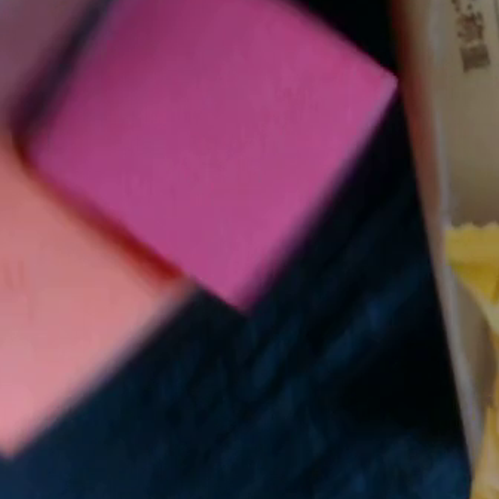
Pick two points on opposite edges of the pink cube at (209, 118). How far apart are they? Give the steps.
Physical span ≈ 3.8 cm
Edge pixels: (131, 235), (290, 0)
Apparent span = √((290 - 131)² + (235 - 0)²) = 284 px
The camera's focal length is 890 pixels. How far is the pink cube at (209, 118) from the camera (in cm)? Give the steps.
Distance = focal length × physical span / apparent span = 890 × 3.8 / 284 = 11.9 cm
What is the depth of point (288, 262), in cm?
15.9
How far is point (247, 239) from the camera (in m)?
0.121
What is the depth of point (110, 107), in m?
0.122
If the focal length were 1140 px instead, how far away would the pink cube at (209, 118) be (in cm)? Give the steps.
Distance = focal length × physical span / apparent span = 1140 × 3.8 / 284 = 15.3 cm
